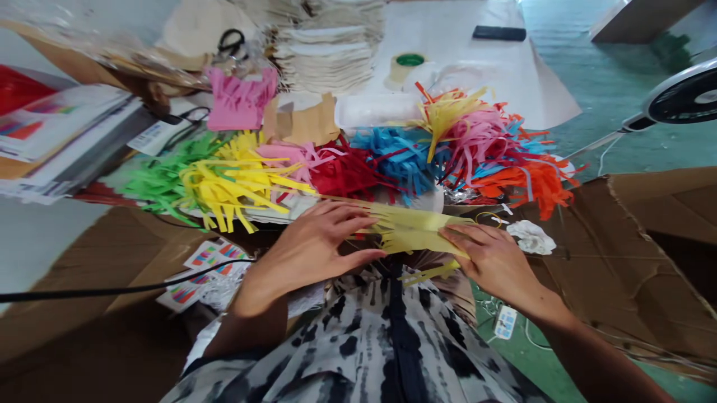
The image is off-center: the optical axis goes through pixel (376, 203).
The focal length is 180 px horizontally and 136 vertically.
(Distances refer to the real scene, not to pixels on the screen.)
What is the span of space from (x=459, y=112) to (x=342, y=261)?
0.375 meters

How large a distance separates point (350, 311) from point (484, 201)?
93.9 centimetres

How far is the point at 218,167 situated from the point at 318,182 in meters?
0.214

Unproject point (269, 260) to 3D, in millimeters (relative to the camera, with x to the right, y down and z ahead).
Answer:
(-116, 82, 190)

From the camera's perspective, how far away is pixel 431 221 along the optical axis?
34.2cm

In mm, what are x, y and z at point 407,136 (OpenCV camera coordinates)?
(65, -184, 368)

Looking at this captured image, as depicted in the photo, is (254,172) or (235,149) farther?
(235,149)

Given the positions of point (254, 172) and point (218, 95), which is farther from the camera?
point (218, 95)

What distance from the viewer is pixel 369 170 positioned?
0.338 meters

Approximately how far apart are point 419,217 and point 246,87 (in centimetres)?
68.2

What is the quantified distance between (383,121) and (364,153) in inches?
6.62

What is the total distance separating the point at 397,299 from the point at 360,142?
18.33 inches

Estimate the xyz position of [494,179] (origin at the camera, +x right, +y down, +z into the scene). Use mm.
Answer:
(235, -62, 351)

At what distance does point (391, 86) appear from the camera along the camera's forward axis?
1.643ft

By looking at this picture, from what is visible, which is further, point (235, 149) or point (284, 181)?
point (235, 149)

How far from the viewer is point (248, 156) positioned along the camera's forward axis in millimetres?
378

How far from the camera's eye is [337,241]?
8.02 inches

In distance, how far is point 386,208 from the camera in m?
0.351

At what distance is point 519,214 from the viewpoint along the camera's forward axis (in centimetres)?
59.5

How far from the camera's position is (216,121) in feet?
1.482

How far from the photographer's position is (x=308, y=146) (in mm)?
394
